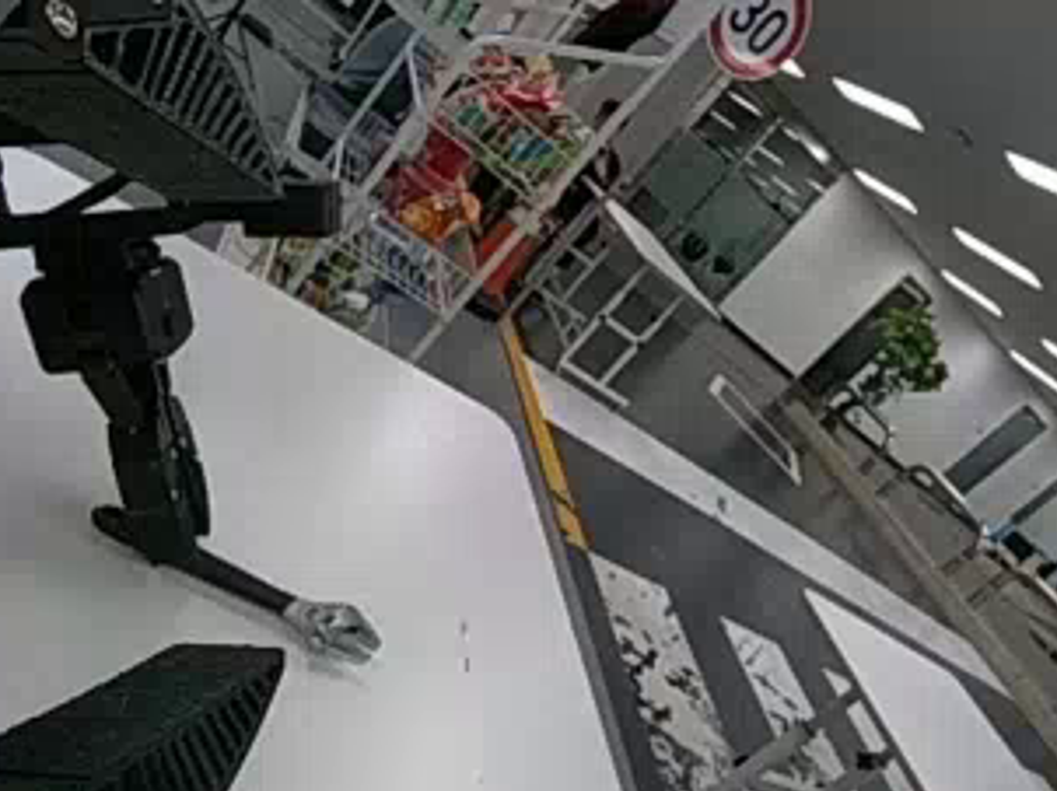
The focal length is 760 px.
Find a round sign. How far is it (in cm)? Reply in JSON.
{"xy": [768, 43], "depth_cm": 309.1}
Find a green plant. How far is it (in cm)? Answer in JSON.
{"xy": [911, 372], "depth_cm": 692.2}
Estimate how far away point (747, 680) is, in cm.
269.8
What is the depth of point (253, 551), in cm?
51.7
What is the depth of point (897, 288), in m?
6.82
